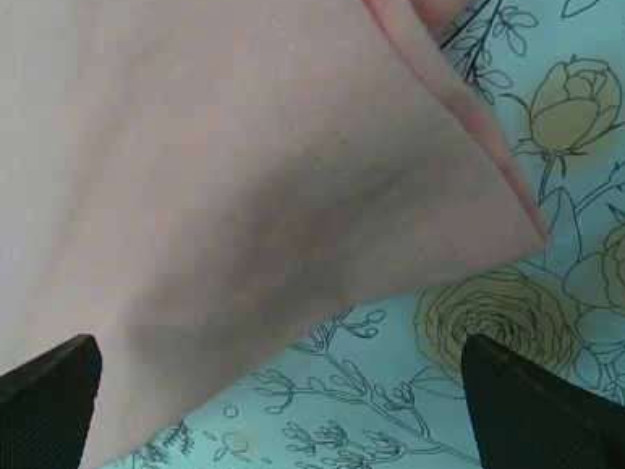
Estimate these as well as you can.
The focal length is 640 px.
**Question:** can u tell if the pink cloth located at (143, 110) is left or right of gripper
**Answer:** left

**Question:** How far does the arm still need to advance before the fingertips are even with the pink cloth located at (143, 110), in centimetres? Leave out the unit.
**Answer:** 4.9

